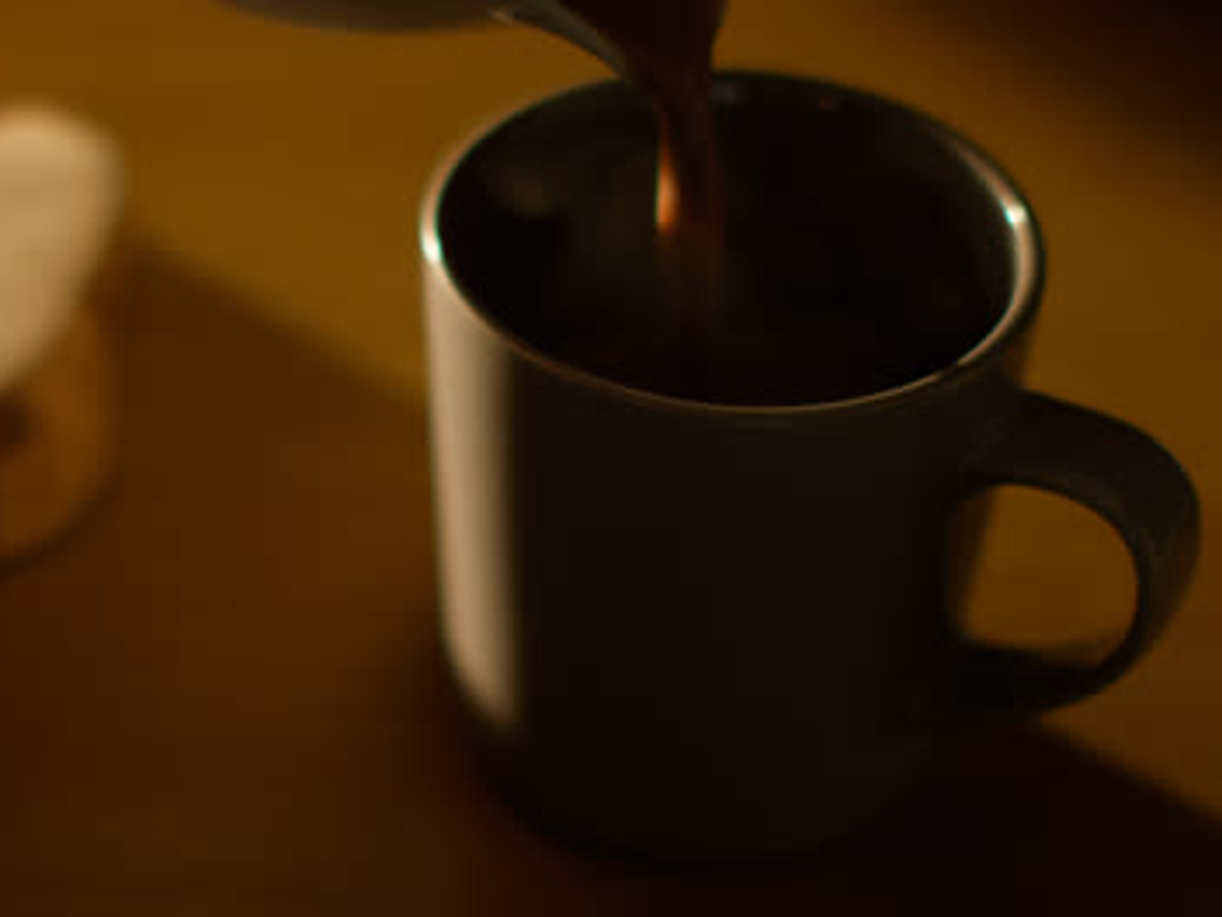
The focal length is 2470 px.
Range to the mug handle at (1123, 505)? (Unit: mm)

Around 329 mm.

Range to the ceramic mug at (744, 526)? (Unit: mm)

Around 329 mm.

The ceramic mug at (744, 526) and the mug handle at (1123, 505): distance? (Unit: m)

Around 0.05 m.

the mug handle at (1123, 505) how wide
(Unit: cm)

Around 3 cm.

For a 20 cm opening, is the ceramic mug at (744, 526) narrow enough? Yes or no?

Yes.

